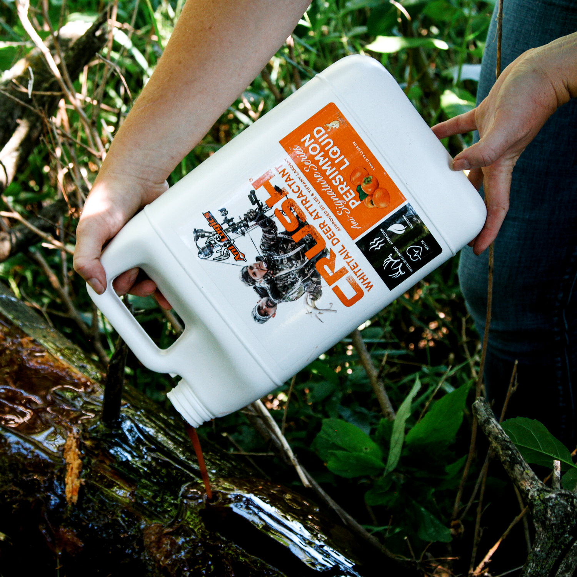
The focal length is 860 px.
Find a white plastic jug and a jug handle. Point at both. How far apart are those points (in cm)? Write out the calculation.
White plastic jug: pixel (292, 237), depth ~ 64.1 cm
Jug handle: pixel (117, 309), depth ~ 66.3 cm
Offset across the image ~ 14.5 cm
Depth offset = 66.3 - 64.1 = 2.2 cm
Straight-line distance = sqrt(offset across the image**2 + depth offset**2) = sqrt(14.5**2 + 2.2**2) = 14.7 cm
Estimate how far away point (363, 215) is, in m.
0.641
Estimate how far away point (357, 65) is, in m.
0.643
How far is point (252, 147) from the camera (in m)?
0.641
